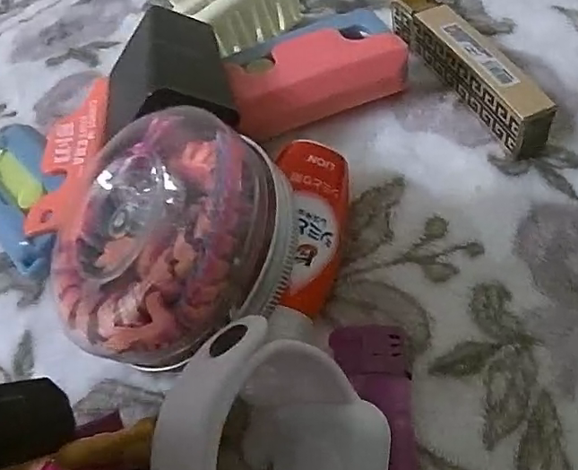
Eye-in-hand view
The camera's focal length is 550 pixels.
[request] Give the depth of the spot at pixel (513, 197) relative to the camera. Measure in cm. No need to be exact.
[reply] Looks like 16 cm.
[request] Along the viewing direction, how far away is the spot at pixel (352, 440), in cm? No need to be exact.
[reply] 11 cm.
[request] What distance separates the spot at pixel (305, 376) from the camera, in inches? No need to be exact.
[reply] Maybe 5 in.
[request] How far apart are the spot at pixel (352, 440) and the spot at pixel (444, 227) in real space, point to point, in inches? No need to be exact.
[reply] I'd say 3 in.
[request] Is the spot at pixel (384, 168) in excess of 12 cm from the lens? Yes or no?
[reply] yes
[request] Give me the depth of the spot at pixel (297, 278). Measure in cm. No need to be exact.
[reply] The spot at pixel (297, 278) sits about 14 cm away.
